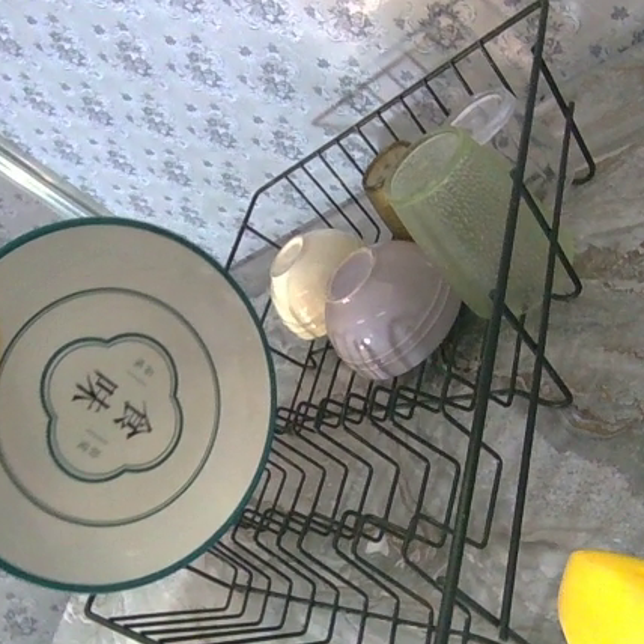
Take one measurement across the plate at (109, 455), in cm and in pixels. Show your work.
Actual size ≈ 19.5 cm
Edges: (69, 588), (136, 223)
Apparent size = sqrt((136 - 69)^2 + (588 - 223)^2) = 371 px
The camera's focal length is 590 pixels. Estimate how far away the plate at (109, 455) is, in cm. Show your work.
Distance = focal length * actual size / apparent size = 590 * 19.5 / 371 = 31.0 cm
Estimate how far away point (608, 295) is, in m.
0.372
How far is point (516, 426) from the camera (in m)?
0.377
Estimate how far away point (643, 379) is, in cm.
32.7
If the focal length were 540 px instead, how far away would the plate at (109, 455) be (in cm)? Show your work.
Distance = focal length * actual size / apparent size = 540 * 19.5 / 371 = 28.4 cm
